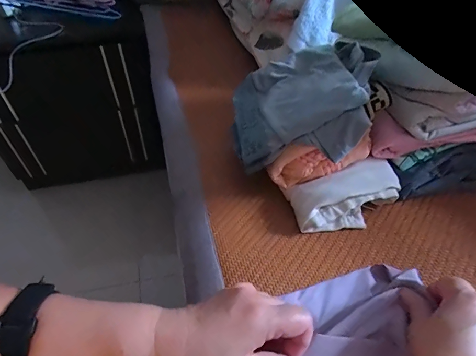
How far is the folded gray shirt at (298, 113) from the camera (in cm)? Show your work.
Edge pixels: (232, 98), (369, 97)
True size ≈ 16.4 cm
Size in the image = √((369 − 232)² + (98 − 97)²) = 137 px
Focal length ≈ 330 px
Distance = focal length × true size / size in the image = 330 × 16.4 / 137 = 39.5 cm
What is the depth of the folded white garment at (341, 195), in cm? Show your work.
Edge pixels: (296, 219), (398, 181)
True size ≈ 13.2 cm
Size in the image = √((398 − 296)² + (219 − 181)²) = 109 px
Distance = focal length × true size / size in the image = 330 × 13.2 / 109 = 40.0 cm
